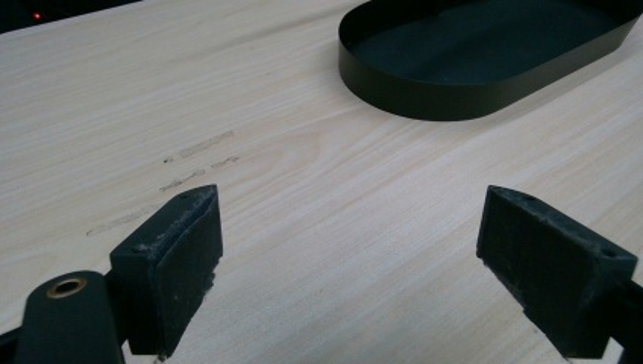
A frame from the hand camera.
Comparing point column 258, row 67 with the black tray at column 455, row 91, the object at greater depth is point column 258, row 67.
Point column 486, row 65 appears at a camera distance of 28.5cm.
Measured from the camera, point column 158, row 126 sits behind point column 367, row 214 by 5.9cm.
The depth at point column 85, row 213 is 20.5cm.
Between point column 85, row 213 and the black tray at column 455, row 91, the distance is 25.5cm.
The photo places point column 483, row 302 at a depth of 16.1cm.
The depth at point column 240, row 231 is 19.2cm.
